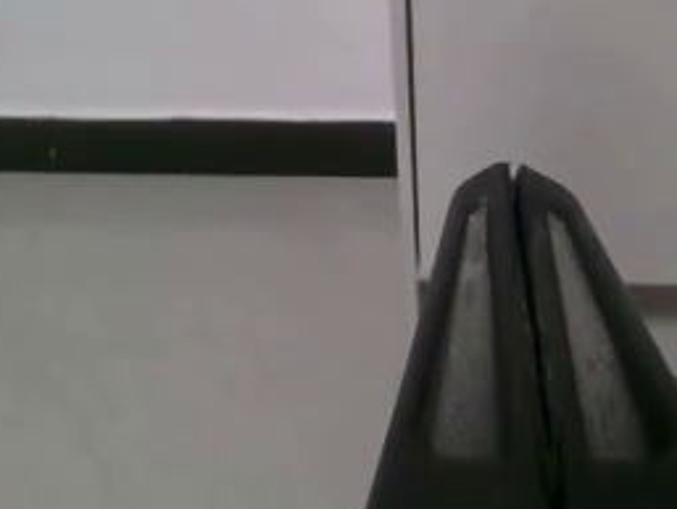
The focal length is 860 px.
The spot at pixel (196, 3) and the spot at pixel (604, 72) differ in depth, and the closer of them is the spot at pixel (604, 72).
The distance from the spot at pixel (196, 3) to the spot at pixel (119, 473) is 0.458 m.
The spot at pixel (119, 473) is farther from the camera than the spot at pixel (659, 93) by 0.249 m.
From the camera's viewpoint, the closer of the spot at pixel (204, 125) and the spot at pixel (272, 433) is the spot at pixel (272, 433).
